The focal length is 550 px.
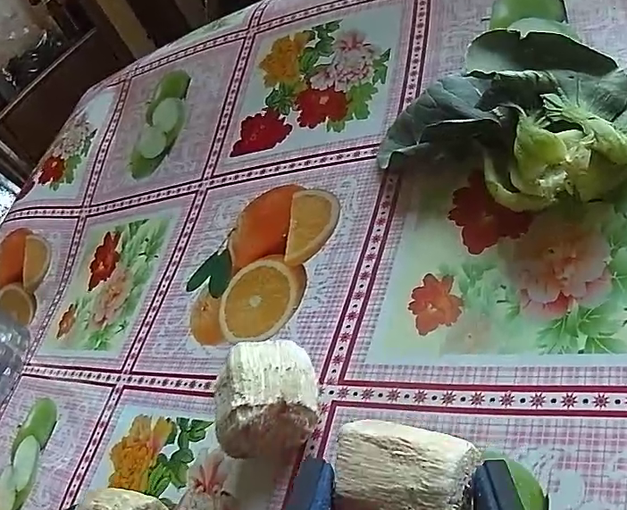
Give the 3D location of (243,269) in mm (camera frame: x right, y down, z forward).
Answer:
(-33, 6, 258)

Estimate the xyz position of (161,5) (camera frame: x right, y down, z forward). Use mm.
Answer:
(-512, -812, 1613)

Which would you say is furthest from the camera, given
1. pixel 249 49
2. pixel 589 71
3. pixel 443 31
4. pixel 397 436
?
pixel 249 49

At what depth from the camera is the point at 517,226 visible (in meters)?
0.191

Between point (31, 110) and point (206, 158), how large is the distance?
1205 millimetres

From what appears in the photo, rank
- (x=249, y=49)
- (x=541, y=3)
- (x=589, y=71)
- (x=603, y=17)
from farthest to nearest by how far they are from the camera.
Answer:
(x=249, y=49) > (x=541, y=3) > (x=603, y=17) > (x=589, y=71)

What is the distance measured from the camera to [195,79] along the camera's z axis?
0.368m

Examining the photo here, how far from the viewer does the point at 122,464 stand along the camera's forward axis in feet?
0.707

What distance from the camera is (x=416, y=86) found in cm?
26.6

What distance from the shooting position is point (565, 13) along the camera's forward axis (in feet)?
0.788

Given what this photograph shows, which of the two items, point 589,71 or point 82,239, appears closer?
point 589,71

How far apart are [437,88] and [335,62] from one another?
8.3 cm

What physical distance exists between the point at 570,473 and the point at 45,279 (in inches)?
14.38

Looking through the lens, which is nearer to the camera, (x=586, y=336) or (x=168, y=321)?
(x=586, y=336)

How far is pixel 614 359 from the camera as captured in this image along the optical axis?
0.462 feet

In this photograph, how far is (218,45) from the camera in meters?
0.372

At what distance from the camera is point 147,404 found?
0.233 m

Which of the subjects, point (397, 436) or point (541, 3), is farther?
point (541, 3)

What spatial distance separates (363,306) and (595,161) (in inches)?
3.90

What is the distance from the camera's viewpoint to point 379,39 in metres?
0.295

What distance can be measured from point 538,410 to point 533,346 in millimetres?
22

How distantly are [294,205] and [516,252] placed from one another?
4.58 inches

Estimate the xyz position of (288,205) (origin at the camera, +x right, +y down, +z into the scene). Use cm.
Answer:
(-1.2, -2.4, 26.7)
